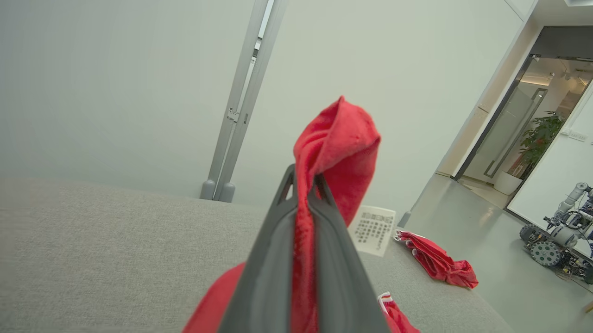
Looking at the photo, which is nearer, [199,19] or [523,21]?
[199,19]

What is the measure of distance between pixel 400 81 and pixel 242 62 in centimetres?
57.9

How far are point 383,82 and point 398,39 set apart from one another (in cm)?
14.6

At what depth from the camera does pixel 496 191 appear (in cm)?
397.1

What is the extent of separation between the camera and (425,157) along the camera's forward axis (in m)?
1.065

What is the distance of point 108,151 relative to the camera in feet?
2.095

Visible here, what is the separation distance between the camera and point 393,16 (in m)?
0.726

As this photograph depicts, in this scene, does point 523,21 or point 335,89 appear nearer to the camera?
point 335,89

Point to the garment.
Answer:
(336, 148)

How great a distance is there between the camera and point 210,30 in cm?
59.3

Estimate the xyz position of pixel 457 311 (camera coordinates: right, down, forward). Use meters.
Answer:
(0.317, 0.304, 0.428)

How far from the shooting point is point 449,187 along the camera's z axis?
3.590 meters

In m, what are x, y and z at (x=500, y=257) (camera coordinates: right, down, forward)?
(1.819, 0.885, 1.928)

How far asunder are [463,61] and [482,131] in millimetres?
4010

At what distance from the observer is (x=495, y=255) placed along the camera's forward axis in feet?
6.326

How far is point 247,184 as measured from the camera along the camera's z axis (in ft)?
2.734

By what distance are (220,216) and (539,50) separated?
4788 mm

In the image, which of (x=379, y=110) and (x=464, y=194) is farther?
(x=464, y=194)
